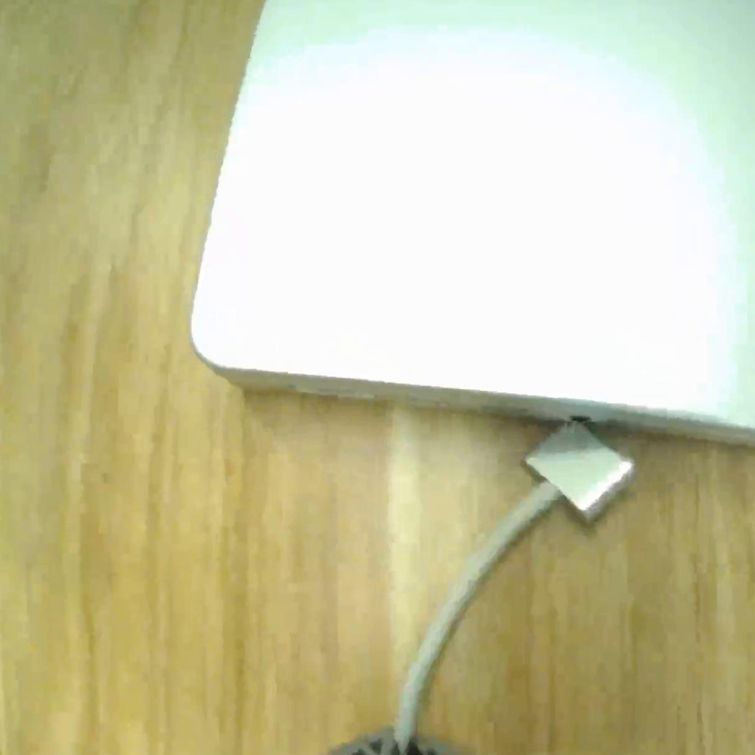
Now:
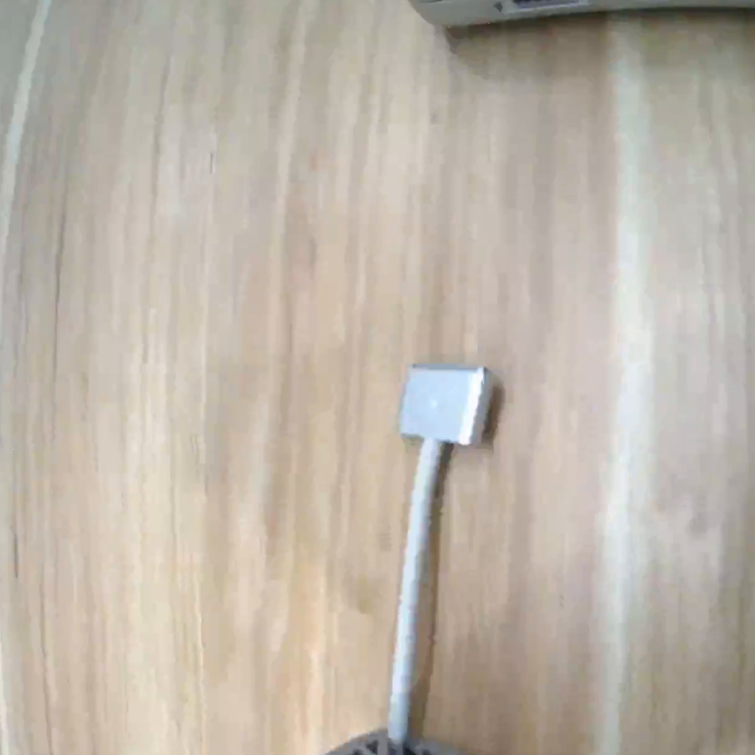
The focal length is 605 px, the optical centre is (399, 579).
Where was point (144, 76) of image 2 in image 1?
out of view
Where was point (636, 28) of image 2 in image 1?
[412, 413]
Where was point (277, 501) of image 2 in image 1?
out of view
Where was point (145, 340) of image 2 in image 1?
out of view
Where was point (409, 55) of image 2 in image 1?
[202, 394]
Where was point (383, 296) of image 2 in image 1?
[186, 633]
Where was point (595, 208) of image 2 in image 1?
[373, 585]
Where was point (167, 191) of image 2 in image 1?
out of view
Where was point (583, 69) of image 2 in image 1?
[364, 449]
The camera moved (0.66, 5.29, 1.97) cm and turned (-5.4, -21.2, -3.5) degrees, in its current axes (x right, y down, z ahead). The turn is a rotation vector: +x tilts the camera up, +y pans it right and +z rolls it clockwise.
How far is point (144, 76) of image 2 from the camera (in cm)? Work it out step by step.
Match in image 1: out of view, so can't triangulate
Estimated depth: about 14.6 cm
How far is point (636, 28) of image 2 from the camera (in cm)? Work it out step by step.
Match in image 1: (412, 413)
Lens distortion: too large to triangulate
Estimated depth: about 8.8 cm
